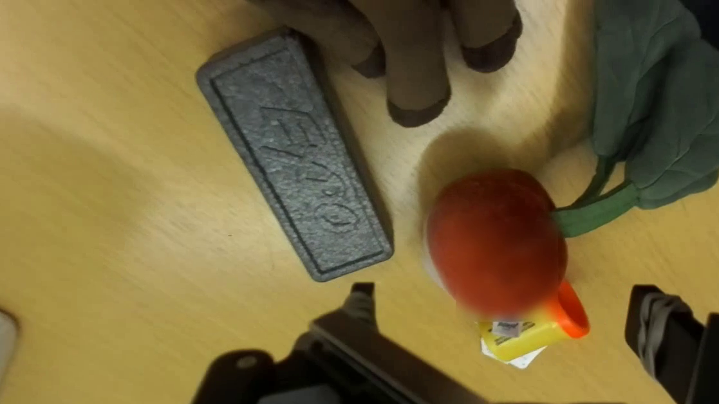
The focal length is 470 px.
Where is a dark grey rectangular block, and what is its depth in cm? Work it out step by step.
Location: (261, 84)
Endpoints: (241, 43), (369, 264)
Span in the image = sqrt((369 - 241)^2 + (264 - 43)^2) = 255 px
Actual span ≈ 12.6 cm
Distance from the camera = focal length * actual span / span in the image = 470 * 12.6 / 255 = 23.2 cm
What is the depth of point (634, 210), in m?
0.291
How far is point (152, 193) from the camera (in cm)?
26.3
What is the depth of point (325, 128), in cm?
22.3
